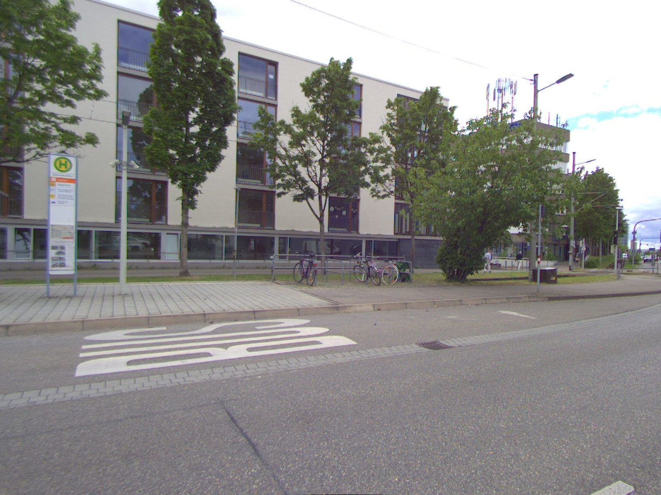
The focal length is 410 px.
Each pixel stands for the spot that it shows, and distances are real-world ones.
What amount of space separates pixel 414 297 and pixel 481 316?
1966 millimetres

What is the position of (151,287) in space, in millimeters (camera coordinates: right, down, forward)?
(-4688, 1009, 10876)

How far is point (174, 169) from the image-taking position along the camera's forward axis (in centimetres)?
1721

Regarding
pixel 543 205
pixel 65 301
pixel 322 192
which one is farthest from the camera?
pixel 322 192

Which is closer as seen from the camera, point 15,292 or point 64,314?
point 64,314

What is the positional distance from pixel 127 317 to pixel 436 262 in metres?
12.1

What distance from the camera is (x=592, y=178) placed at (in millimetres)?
54182

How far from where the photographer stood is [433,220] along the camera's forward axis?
14.1m

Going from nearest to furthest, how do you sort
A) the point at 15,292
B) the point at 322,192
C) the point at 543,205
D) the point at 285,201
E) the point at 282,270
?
the point at 15,292, the point at 543,205, the point at 282,270, the point at 322,192, the point at 285,201

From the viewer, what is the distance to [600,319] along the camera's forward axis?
9.32 metres

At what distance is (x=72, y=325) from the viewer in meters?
6.99

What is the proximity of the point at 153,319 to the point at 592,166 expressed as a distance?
67534 mm

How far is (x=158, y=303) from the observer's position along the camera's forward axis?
8605 millimetres

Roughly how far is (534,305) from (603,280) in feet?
36.7

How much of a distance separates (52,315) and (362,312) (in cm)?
588

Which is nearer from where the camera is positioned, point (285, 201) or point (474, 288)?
point (474, 288)

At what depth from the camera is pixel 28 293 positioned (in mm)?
9302

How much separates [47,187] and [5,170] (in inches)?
586

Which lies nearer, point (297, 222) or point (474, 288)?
point (474, 288)

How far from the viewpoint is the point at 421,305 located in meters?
10.4

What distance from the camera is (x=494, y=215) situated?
15900 millimetres

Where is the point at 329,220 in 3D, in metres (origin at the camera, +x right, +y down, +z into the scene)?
(-0.06, -2.00, 32.05)

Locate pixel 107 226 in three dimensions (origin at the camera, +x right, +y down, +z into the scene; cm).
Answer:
(-1140, -102, 2130)
